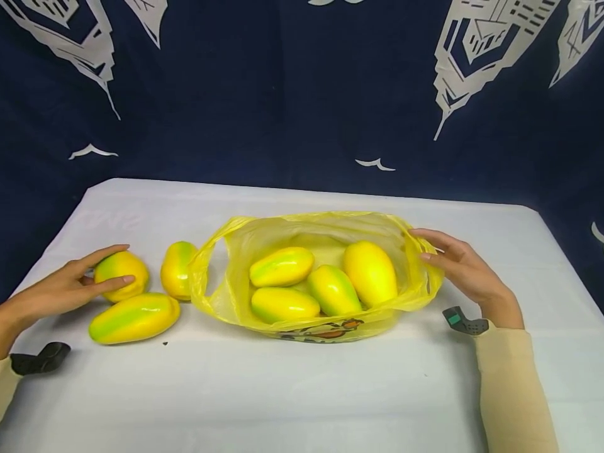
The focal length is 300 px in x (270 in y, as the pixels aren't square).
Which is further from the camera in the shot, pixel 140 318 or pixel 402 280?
pixel 402 280

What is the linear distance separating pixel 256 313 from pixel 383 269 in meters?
0.21

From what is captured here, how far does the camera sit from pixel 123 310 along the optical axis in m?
0.44

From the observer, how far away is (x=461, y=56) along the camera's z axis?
1.401 feet

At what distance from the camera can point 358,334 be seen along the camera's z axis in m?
0.46

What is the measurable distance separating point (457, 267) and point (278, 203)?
1.323 ft

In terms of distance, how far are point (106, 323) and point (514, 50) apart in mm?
715

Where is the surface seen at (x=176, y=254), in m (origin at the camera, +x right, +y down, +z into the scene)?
(-0.199, 0.050, 0.498)

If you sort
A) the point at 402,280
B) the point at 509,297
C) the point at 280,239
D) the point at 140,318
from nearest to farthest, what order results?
the point at 509,297 < the point at 140,318 < the point at 402,280 < the point at 280,239

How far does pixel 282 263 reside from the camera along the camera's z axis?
489mm

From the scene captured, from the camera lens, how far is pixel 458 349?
460 millimetres

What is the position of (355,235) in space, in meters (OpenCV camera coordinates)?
(0.104, 0.019, 0.576)

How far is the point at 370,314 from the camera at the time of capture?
418mm

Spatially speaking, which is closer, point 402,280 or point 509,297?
point 509,297

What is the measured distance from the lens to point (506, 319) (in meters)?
0.38

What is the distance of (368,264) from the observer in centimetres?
48.2

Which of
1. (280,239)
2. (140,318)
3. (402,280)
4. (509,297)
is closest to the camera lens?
(509,297)

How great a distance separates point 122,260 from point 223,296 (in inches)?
7.59

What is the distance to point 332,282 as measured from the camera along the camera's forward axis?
1.553ft

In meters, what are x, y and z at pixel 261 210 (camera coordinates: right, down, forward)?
(-0.088, -0.039, 0.663)

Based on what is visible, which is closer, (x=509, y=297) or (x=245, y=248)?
(x=509, y=297)

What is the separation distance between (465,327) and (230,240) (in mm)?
353

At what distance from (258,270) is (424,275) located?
25.8 centimetres
